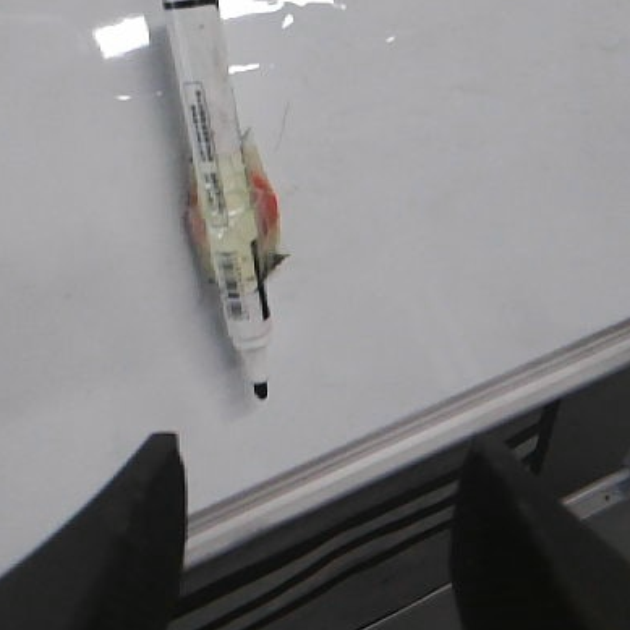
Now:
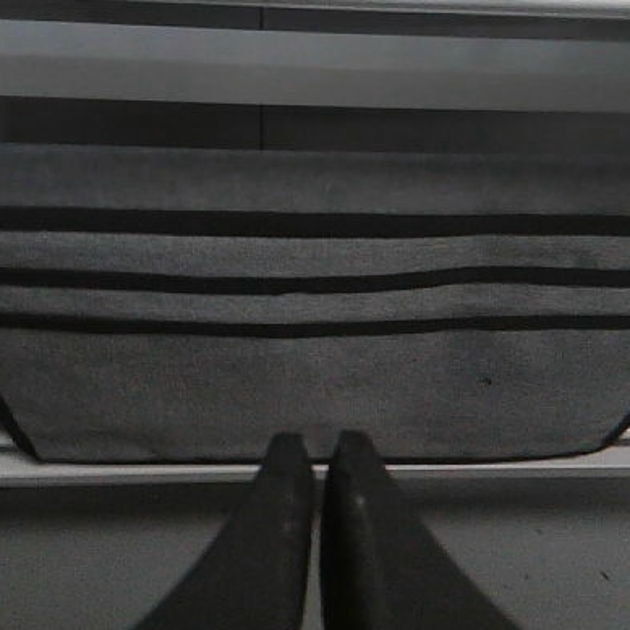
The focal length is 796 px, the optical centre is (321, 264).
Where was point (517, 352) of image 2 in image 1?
[399, 561]
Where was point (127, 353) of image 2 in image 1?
out of view
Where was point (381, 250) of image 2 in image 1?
[265, 578]
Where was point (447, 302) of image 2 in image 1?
[331, 570]
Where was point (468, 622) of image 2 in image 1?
on the gripper
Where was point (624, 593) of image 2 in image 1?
hidden
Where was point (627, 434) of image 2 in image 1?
hidden
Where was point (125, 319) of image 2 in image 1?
out of view
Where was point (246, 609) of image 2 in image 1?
on the gripper
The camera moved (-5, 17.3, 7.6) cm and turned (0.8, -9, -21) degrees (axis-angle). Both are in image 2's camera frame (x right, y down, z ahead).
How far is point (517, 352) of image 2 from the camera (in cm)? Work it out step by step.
Match in image 1: (399, 561)
Lens distortion: small
Without the rotation = (399, 561) rotated by (-0.8, 9, 21) degrees = (408, 610)
Disparity in y = 610 - 352 = 258 px
Pixels from centre = 610 - 264 = 346 px
Depth = (focal length * move down - pixels from centre * move ahead) / disparity = (796 * 17.3 - 346 * 7.6) / 258 = (13770.8 - 2629.6) / 258 = 11141.2 / 258 = 43.2 cm
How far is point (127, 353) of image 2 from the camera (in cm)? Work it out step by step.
Match in image 1: out of view, so can't triangulate
Estimated depth ≈ 41.9 cm
